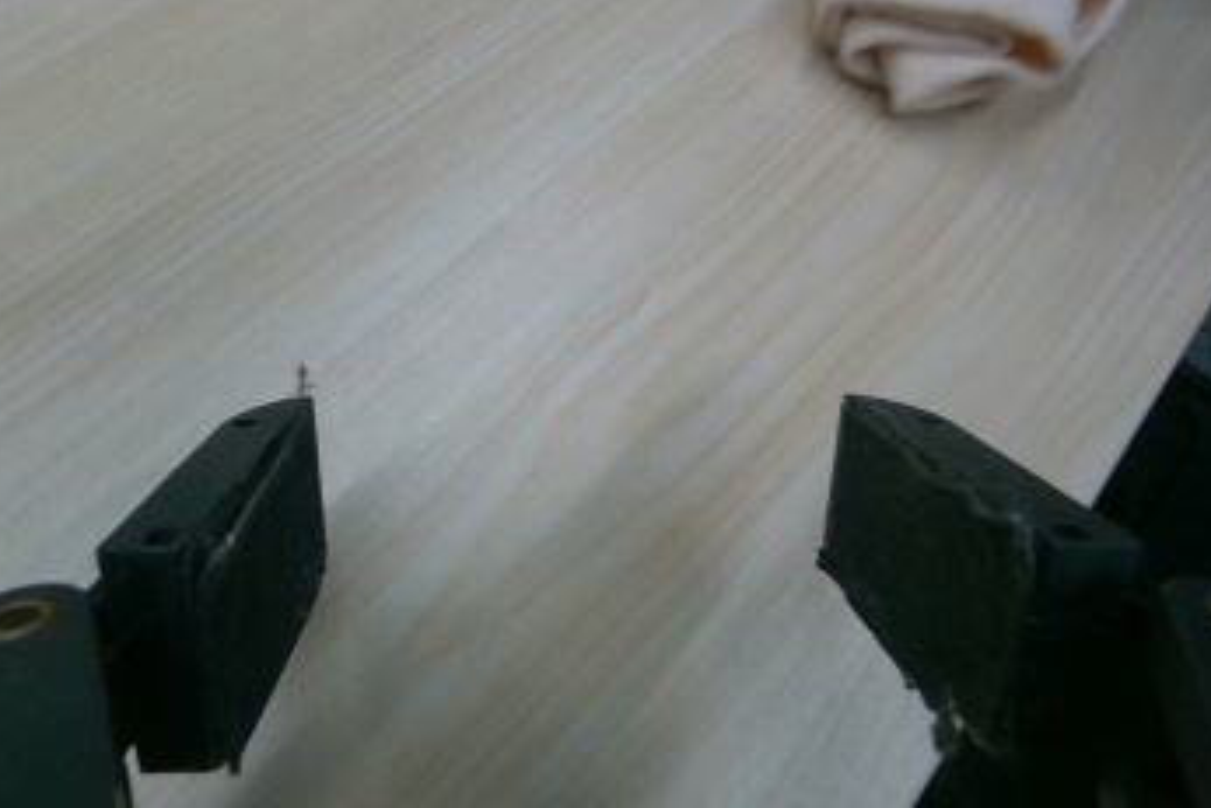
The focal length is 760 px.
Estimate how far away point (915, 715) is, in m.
0.11
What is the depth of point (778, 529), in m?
0.12
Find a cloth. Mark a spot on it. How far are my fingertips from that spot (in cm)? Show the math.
Where the fingertips would meet: pixel (582, 439), depth ≈ 11.4 cm
Cloth: pixel (964, 29), depth ≈ 15.6 cm
Forward = object depth - fingertip depth = 15.6 - 11.4 = 4.2 cm
Right of the fingertips ≈ 8.3 cm
Down from the fingertips ≈ -8.2 cm
Distance = √(forward² + right² + down²) = √(4.2² + 8.3² + (-8.2)²) = 12.4 cm
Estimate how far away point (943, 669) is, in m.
0.07
